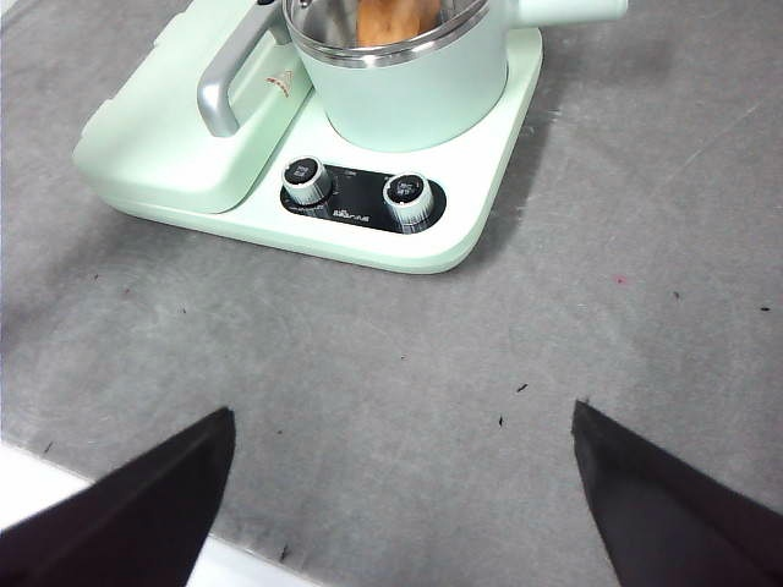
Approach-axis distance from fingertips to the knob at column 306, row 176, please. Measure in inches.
12.1 inches or so.
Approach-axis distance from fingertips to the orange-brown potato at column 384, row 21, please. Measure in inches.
12.8 inches or so.
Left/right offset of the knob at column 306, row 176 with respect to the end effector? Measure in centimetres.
Probably 7.0 centimetres to the left.
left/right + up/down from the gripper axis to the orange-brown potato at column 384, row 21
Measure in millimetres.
It's 12 millimetres to the left and 108 millimetres up in the gripper's frame.
